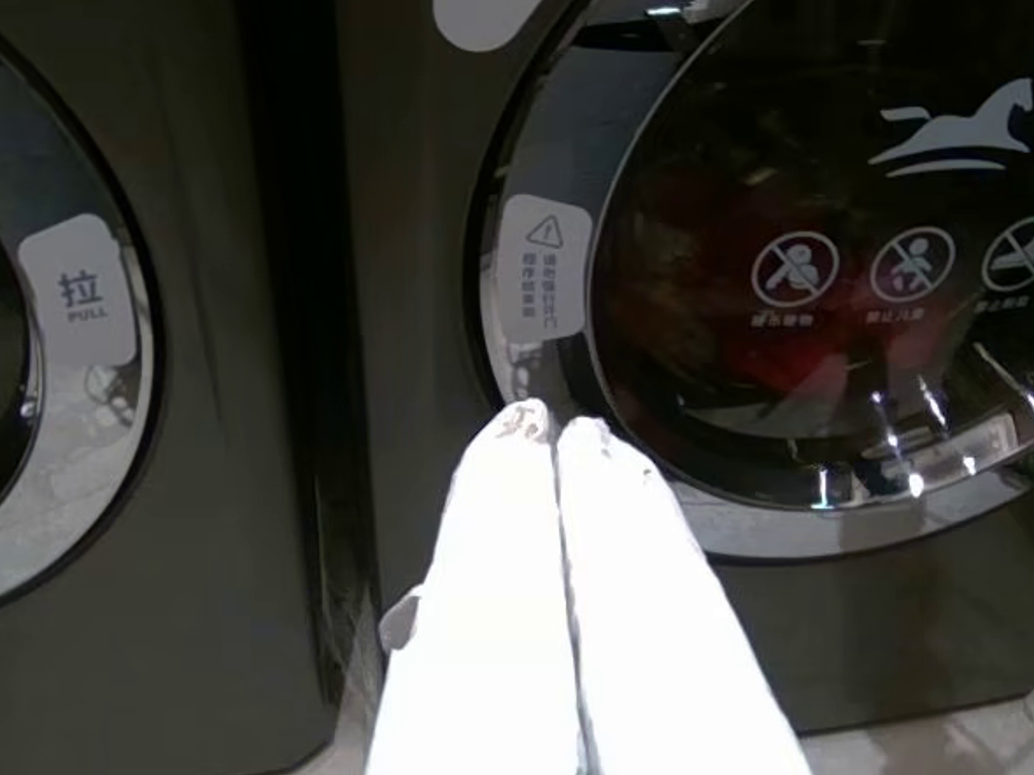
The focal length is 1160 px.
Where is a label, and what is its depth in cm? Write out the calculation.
Pixel: (69, 256)
Opposite edges: (36, 309), (127, 282)
Size in the image = √((127 - 36)² + (309 - 282)²) = 95 px
Actual size ≈ 5.5 cm
Distance = focal length × actual size / size in the image = 1160 × 5.5 / 95 = 67.2 cm
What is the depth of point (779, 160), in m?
0.656
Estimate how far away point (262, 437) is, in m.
0.799
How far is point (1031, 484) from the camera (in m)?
0.880
